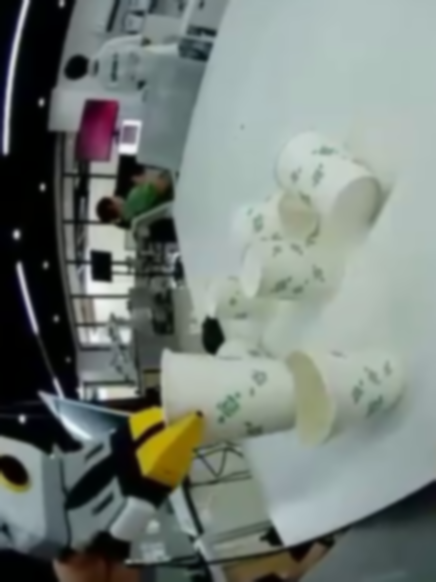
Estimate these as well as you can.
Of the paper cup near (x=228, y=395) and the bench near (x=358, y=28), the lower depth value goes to the paper cup.
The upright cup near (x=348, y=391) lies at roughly 195 mm from the camera.
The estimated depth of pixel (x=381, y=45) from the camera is 216 mm.
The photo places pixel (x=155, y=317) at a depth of 5196 mm.
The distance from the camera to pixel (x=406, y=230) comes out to 218 mm.
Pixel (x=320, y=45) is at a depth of 313 mm.
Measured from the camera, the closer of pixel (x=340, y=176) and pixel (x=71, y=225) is pixel (x=340, y=176).
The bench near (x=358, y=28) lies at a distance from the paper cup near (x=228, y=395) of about 380 mm.
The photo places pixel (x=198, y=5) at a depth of 1880 mm.
